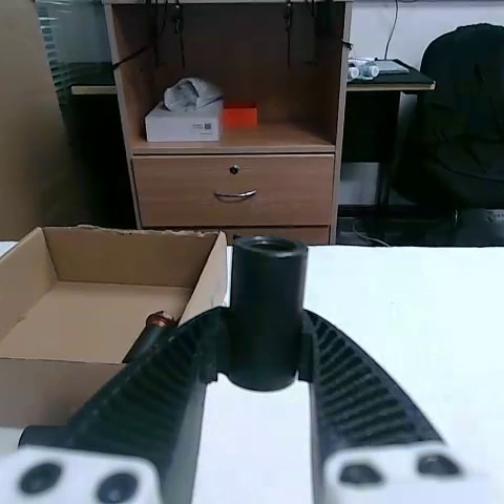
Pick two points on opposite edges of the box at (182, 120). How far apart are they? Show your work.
Real span ≈ 18.4 cm
Opposite edges: (145, 122), (219, 120)
Span in pixels = sqrt((219 - 145)^2 + (122 - 120)^2) = 74 px
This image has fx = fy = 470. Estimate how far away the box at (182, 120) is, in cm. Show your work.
Distance from the camera = focal length * real span / span in pixels = 470 * 18.4 / 74 = 116.9 cm
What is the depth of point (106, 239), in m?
0.380
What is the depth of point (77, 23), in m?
1.694
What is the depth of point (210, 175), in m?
1.152
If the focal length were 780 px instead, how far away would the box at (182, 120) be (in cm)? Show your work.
Distance from the camera = focal length * real span / span in pixels = 780 * 18.4 / 74 = 193.9 cm
